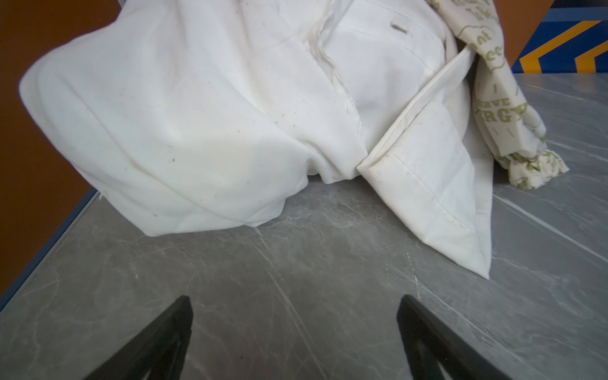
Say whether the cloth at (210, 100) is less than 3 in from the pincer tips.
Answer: No.
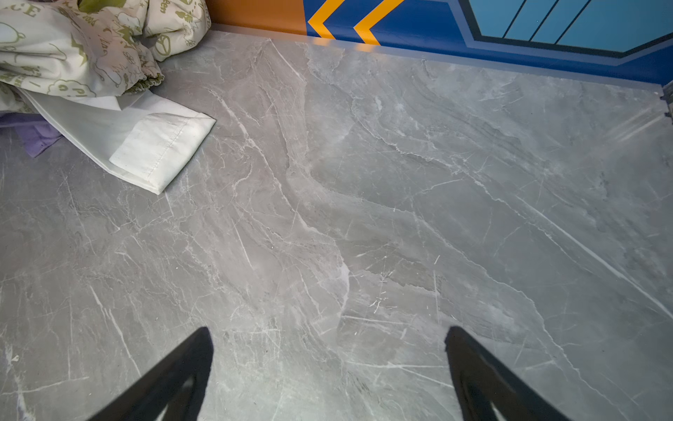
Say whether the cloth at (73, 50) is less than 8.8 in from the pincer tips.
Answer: No.
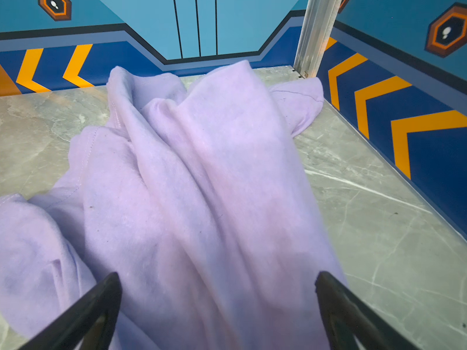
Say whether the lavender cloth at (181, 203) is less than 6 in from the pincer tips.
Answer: Yes.
